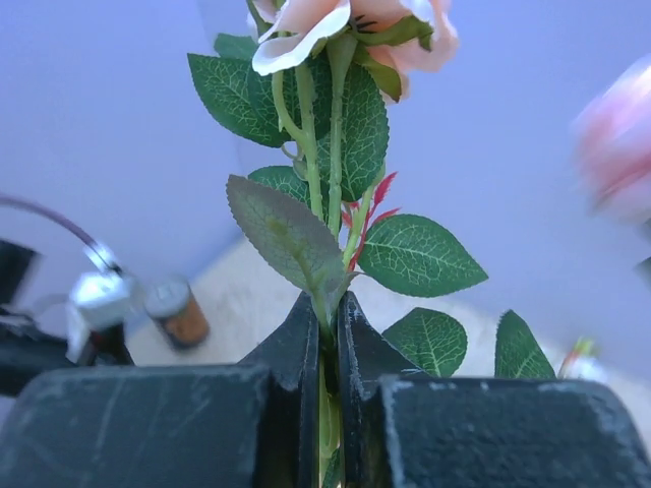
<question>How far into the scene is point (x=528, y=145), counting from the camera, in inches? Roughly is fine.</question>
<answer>approx. 18 in</answer>
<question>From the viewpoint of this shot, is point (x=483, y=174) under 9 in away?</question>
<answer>no</answer>
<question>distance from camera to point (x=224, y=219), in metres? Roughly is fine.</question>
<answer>approx. 0.84 m</answer>
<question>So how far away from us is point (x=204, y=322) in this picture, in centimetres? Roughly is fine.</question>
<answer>approx. 67 cm</answer>
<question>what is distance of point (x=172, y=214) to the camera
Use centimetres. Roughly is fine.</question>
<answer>approx. 73 cm</answer>
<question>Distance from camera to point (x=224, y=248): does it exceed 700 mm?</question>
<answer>yes</answer>
